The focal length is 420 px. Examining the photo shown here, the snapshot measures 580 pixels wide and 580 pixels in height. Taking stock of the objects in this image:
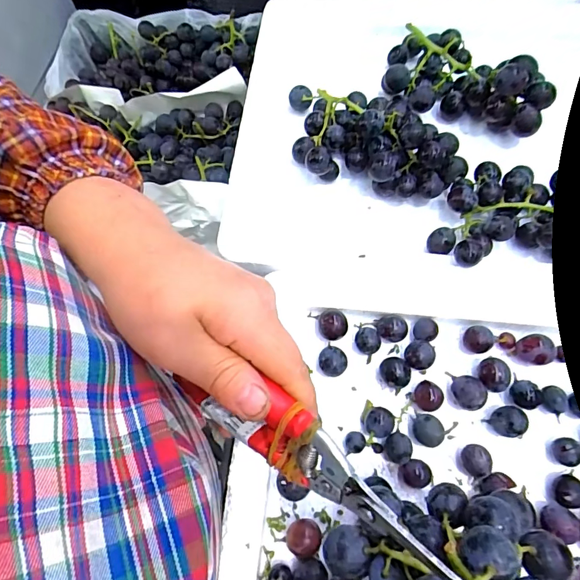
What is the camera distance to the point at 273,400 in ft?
0.67

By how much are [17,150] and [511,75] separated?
423mm

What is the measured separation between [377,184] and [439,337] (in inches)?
6.51

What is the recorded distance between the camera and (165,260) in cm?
20.4

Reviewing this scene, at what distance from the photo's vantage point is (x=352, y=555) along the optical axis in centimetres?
23.0

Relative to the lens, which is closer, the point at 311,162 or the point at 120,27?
the point at 311,162

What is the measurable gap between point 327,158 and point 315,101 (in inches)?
3.75

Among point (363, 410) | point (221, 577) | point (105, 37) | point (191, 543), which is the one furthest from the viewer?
point (105, 37)

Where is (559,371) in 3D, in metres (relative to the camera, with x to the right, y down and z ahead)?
(0.233, 0.070, 0.366)

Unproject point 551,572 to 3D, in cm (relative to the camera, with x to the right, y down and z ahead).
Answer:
(13.3, 14.4, 21.5)

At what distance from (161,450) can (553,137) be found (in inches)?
19.31

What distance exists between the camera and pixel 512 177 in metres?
0.39

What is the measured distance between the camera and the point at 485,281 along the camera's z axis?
0.44 metres

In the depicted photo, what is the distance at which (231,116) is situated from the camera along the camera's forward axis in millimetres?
630

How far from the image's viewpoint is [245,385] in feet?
0.65

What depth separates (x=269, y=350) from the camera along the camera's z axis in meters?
0.20

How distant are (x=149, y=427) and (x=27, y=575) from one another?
2.62 inches

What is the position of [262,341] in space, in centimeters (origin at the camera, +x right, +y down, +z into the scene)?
(-1.3, 2.4, 19.9)

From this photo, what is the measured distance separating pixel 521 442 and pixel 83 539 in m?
0.33

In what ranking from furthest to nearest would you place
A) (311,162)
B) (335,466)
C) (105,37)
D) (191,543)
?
(105,37), (311,162), (335,466), (191,543)

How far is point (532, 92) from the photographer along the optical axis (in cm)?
42.8

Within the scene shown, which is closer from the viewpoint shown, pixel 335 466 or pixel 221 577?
pixel 335 466

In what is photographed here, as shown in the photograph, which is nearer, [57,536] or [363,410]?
[57,536]
